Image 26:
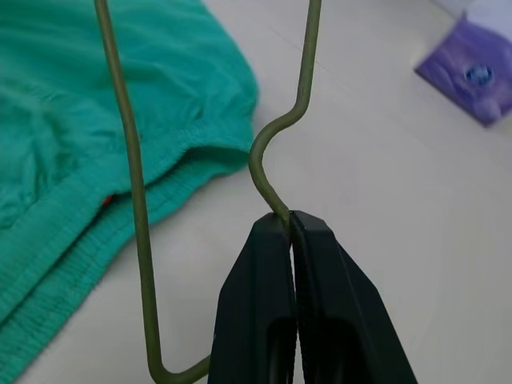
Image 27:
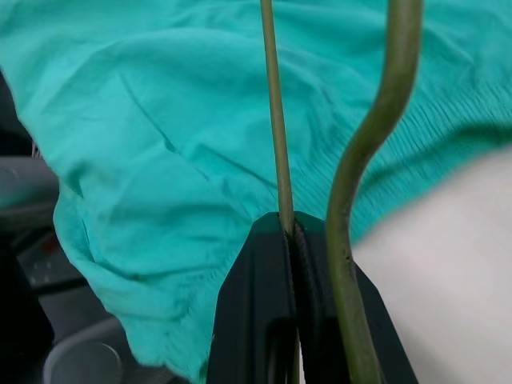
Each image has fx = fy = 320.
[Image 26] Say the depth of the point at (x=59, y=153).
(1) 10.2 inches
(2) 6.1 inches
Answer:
(2) 6.1 inches
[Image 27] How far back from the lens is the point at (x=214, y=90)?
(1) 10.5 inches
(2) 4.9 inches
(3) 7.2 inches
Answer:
(3) 7.2 inches
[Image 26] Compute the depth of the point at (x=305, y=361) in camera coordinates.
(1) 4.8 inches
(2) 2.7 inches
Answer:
(2) 2.7 inches
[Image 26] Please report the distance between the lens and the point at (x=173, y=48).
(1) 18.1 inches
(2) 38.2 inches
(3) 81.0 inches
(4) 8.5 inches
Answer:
(4) 8.5 inches
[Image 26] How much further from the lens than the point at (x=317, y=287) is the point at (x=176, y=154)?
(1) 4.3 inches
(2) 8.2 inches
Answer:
(1) 4.3 inches
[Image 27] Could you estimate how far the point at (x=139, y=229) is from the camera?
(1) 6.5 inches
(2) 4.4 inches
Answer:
(1) 6.5 inches
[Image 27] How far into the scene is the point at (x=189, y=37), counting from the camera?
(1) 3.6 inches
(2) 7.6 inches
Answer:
(2) 7.6 inches
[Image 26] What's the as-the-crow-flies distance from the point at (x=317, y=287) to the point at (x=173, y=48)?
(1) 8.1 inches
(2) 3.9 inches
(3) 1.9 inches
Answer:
(1) 8.1 inches
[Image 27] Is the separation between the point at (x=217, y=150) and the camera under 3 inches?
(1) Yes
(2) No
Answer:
(2) No
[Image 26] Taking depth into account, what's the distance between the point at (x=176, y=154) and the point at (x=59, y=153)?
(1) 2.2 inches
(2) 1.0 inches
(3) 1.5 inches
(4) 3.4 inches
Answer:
(1) 2.2 inches
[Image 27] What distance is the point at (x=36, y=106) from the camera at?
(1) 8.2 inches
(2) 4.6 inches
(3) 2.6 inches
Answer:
(1) 8.2 inches
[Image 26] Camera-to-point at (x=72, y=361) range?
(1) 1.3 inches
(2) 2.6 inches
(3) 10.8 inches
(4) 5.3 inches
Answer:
(4) 5.3 inches
